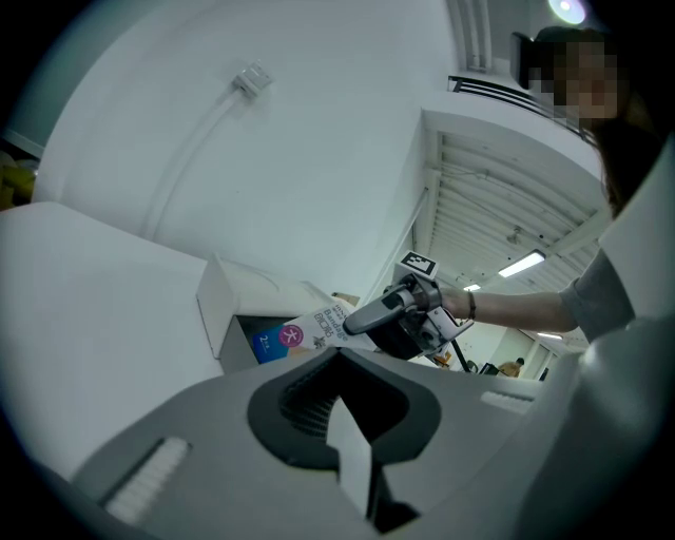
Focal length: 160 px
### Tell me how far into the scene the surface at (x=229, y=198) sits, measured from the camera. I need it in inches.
16.1 inches.

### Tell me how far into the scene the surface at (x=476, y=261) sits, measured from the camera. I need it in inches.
126.9 inches.

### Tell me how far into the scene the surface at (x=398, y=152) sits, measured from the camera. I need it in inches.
39.8 inches.

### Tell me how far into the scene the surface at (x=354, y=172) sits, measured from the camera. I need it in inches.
31.0 inches.

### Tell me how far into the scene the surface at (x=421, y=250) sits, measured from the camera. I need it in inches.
180.9 inches.

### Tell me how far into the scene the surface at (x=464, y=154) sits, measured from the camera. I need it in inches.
51.1 inches.

